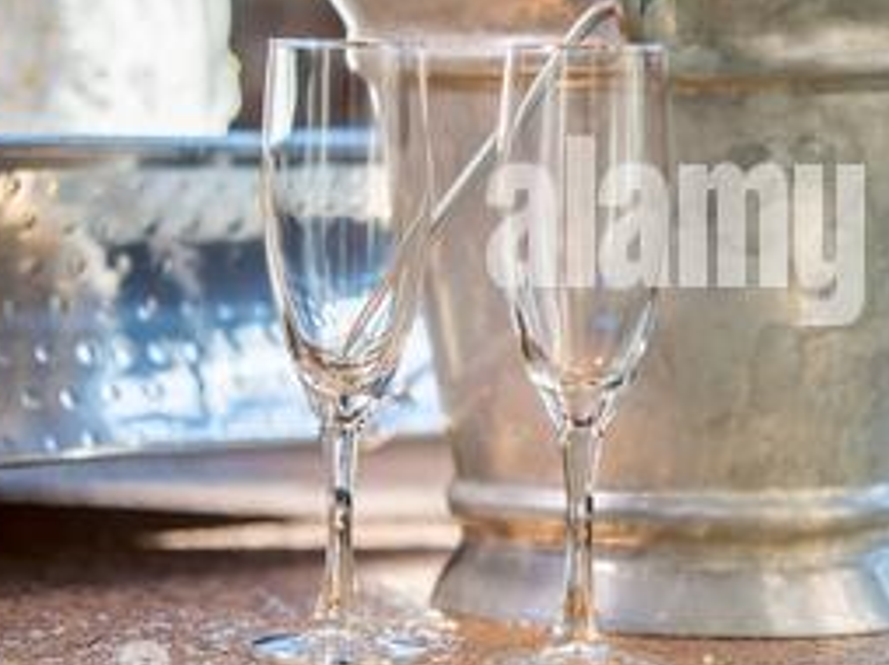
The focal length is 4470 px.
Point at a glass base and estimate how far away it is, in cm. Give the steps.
Location: (344, 645)
Opposite edges: (253, 649), (435, 645)
Span in pixels = sqrt((435 - 253)^2 + (649 - 645)^2) = 182 px
Real span ≈ 5.9 cm
Distance = focal length * real span / span in pixels = 4470 * 5.9 / 182 = 144.9 cm
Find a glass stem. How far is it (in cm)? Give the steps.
Location: (579, 530)
Opposite edges: (579, 642), (582, 425)
Span in pixels = sqrt((582 - 579)^2 + (642 - 425)^2) = 217 px
Real span ≈ 7.0 cm
Distance = focal length * real span / span in pixels = 4470 * 7.0 / 217 = 144.2 cm
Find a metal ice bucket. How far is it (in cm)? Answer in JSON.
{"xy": [733, 372], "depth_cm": 151.4}
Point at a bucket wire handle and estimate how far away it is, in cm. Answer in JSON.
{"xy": [610, 1], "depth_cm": 147.5}
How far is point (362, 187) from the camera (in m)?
1.454
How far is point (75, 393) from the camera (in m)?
1.583
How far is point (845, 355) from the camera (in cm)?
152.5
